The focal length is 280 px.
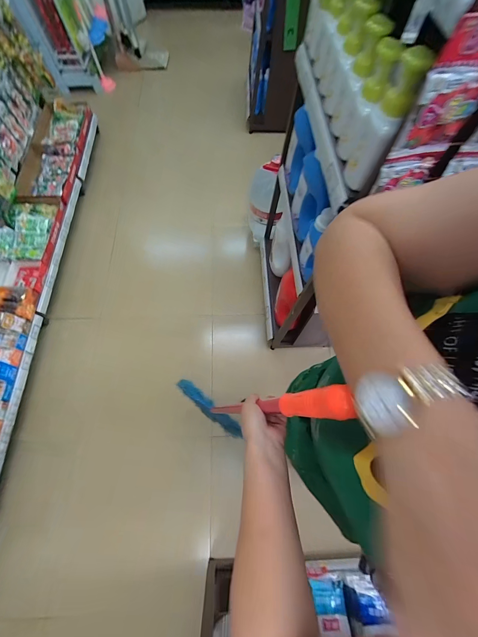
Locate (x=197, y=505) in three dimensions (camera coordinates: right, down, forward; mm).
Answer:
(-185, 836, 1236)

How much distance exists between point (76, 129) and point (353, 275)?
2.219 metres

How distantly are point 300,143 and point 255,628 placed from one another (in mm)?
1050

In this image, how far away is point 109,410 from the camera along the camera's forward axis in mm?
1258

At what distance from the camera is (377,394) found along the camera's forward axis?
0.162m

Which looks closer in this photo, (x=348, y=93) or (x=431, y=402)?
(x=431, y=402)

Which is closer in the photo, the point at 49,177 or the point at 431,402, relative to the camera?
the point at 431,402

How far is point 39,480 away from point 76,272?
1096 millimetres

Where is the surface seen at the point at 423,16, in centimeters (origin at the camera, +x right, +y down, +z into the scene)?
(43.6, -71.3, 65.3)

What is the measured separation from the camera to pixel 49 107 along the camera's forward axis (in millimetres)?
1926

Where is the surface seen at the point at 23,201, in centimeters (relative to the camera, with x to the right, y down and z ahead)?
(-117.7, -63.9, 151.6)

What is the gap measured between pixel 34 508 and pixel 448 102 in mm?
1785

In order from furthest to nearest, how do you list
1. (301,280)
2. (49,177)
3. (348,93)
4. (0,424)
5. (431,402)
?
1. (49,177)
2. (0,424)
3. (301,280)
4. (348,93)
5. (431,402)

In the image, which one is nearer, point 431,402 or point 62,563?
point 431,402

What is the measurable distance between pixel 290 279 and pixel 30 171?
1634 mm

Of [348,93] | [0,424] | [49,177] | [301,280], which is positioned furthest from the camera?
[49,177]

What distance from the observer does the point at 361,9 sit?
1.721 feet

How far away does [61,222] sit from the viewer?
1.505m

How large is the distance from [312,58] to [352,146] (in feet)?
1.364

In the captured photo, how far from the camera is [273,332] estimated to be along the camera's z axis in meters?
1.322

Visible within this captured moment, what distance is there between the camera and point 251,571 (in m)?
0.274

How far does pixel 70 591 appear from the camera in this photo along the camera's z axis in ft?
3.576

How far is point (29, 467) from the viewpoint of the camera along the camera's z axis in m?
1.202
